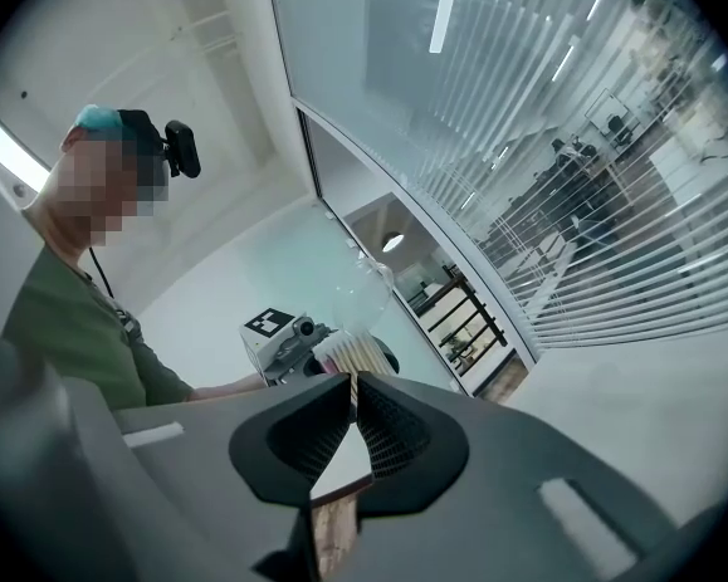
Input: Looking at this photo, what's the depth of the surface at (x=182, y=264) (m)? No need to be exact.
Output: 1.69 m.
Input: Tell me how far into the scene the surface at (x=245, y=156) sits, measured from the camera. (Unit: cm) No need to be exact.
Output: 166 cm.
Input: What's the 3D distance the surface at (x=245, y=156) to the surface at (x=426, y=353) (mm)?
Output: 2752 mm.
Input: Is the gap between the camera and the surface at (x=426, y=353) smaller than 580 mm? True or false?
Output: False.
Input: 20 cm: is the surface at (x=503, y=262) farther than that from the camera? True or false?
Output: True.
